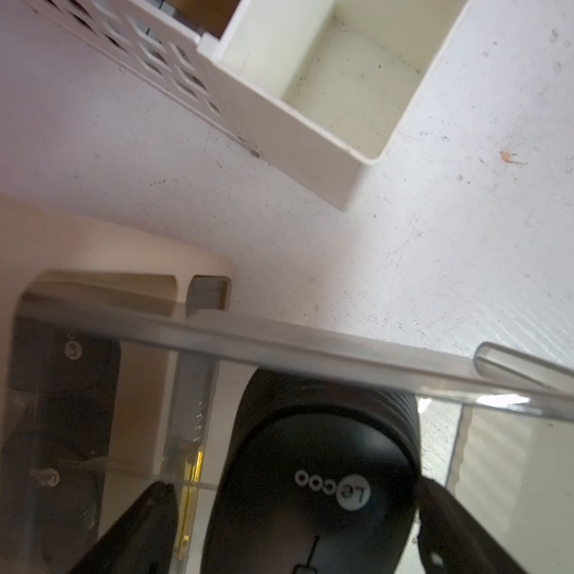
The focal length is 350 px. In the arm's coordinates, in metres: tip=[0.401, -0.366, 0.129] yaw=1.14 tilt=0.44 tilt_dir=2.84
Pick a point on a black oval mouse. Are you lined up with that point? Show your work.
Black oval mouse: pixel (310, 518)
Going straight down, the gripper lands at: (291, 503)
Error right in the image ~ 0.006 m
Error up in the image ~ -0.001 m
Image right, in the arm's axes = (cos(yaw), sin(yaw)) = (cos(1.14), sin(1.14)) = (0.418, 0.909)
Image up, in the arm's axes = (-sin(yaw), cos(yaw)) = (-0.909, 0.418)
Move = error right * image right + error up * image up = 0.006 * (0.418, 0.909) + (-0.001) * (-0.909, 0.418) = (0.003, 0.005) m
Target = tip + move = (0.401, -0.366) + (0.003, 0.005) = (0.404, -0.361) m
Distance to move = sqrt(0.003**2 + 0.005**2) = 0.006 m
Lined up (within 0.02 m)? 0.006 < 0.02, so yes
